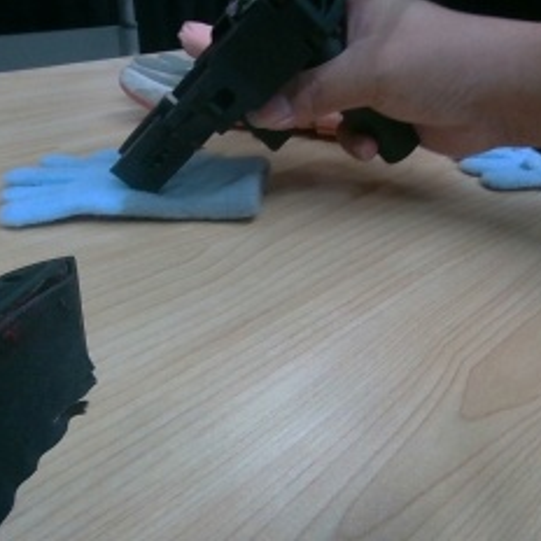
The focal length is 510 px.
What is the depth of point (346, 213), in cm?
27.0
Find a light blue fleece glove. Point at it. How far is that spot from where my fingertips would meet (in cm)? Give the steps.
Where the fingertips would meet: at (327, 295), depth: about 11.4 cm
Light blue fleece glove: at (59, 190), depth: about 25.9 cm
Forward = object depth - fingertip depth = 25.9 - 11.4 = 14.5 cm
Right of the fingertips: about -12.5 cm
Down from the fingertips: about -4.4 cm
Straight-line distance = sqrt(forward^2 + right^2 + down^2) = sqrt(14.5^2 + (-12.5)^2 + (-4.4)^2) = 19.6 cm
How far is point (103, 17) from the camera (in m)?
1.561
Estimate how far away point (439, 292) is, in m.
0.217
